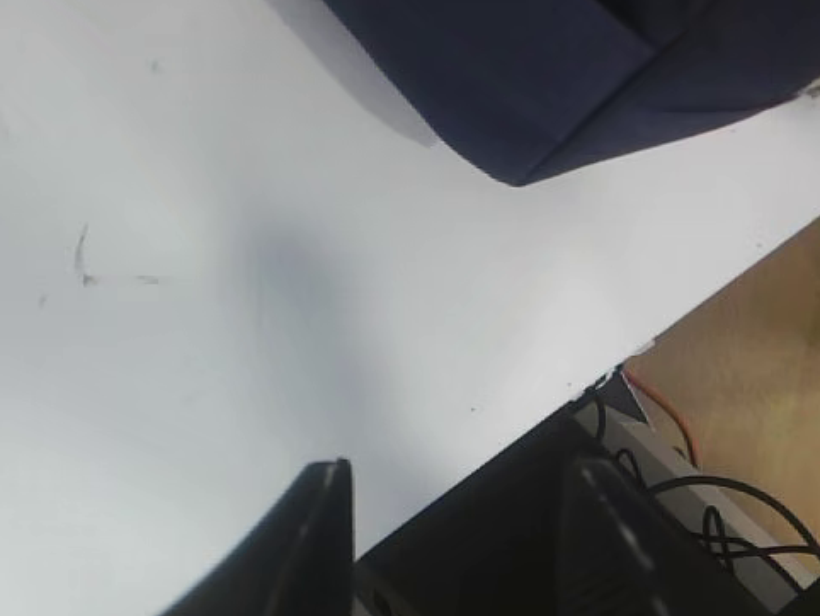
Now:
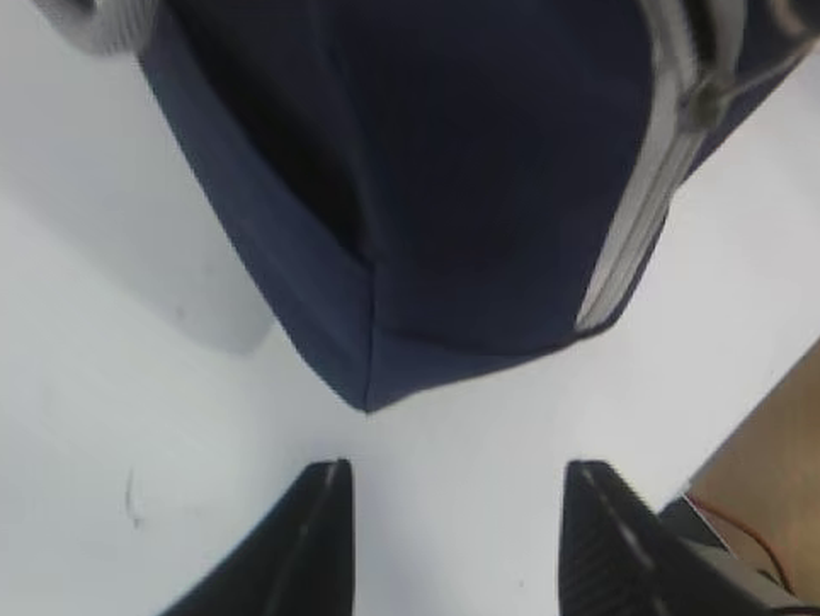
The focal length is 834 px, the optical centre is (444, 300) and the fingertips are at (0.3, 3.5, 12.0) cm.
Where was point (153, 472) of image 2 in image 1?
[110, 231]
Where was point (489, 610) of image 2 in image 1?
[436, 429]
